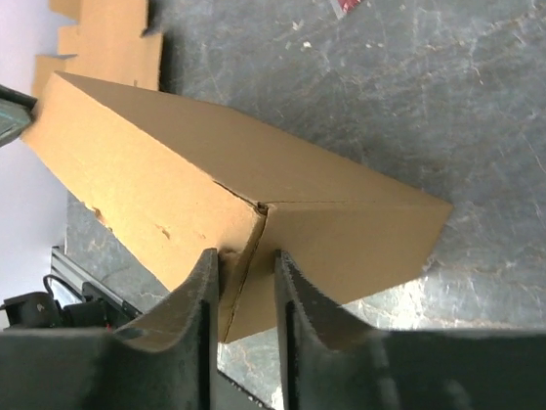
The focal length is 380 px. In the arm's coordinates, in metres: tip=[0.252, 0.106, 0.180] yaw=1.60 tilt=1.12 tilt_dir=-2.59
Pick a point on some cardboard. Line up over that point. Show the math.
Cardboard: at (185, 176)
Spot straight below the gripper: (424, 236)
Gap right in the image: about -0.027 m
Gap up in the image: about 0.033 m
Image right, in the arm's axes = (cos(yaw), sin(yaw)) = (cos(1.60), sin(1.60)) = (-0.029, 1.000)
Image up, in the arm's axes = (-sin(yaw), cos(yaw)) = (-1.000, -0.029)
Move = gap right * image right + gap up * image up = -0.027 * (-0.029, 1.000) + 0.033 * (-1.000, -0.029) = (-0.032, -0.028) m
New position = tip + move = (0.252, 0.106) + (-0.032, -0.028) = (0.220, 0.078) m
Distance to move = sqrt((-0.032)^2 + (-0.028)^2) = 0.043 m
Lined up already (within 0.02 m)? 0.043 >= 0.02, so no
